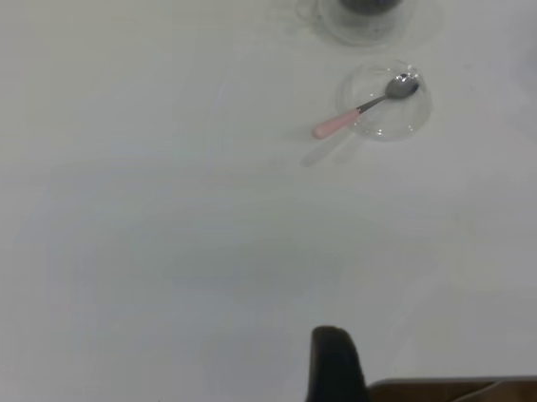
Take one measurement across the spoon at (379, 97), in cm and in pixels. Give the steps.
Physical span ≈ 11.9 cm
Opposite edges: (313, 131), (416, 79)
Span in pixels = √((416 − 313)² + (131 − 79)²) = 115 px
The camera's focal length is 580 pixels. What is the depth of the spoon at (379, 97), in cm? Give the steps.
Depth = focal length × physical span ÷ span in pixels = 580 × 11.9 ÷ 115 = 60.0 cm
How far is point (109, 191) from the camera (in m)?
0.53
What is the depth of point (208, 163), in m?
0.55
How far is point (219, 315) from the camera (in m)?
0.48
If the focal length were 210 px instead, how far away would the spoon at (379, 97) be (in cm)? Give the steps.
Depth = focal length × physical span ÷ span in pixels = 210 × 11.9 ÷ 115 = 21.7 cm
